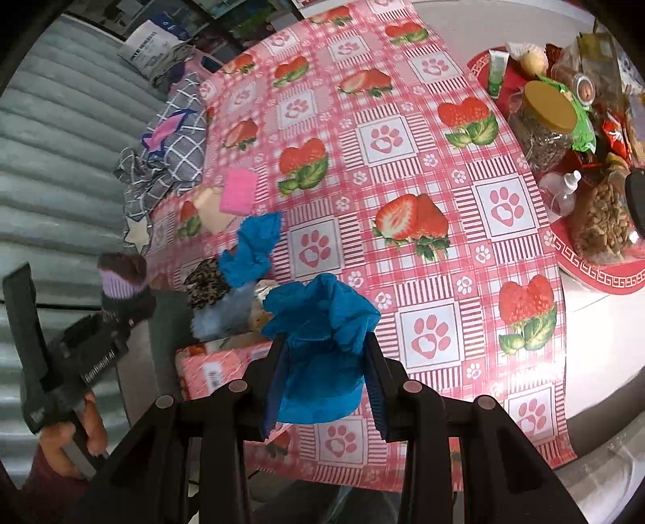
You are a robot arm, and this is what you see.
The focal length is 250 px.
For the spot at pixel (x=521, y=297) and the spot at pixel (x=285, y=295), whose distance to the camera is larger? -> the spot at pixel (x=521, y=297)
How far away from the viewer does the spot at pixel (x=398, y=305) sit? -> approximately 26.4 cm
Measured from the camera, is the spot at pixel (x=268, y=408) farther than the spot at pixel (x=210, y=193)? -> no
Tell me the distance from the viewpoint to the spot at pixel (x=369, y=468). -> approximately 22.4 cm
I want to know how far the spot at pixel (x=355, y=125) is from the camera. -> approximately 31.6 cm
I need the actual distance from the spot at pixel (x=521, y=297) to the spot at pixel (x=268, y=408), not the on-screen one. -> approximately 27.4 cm
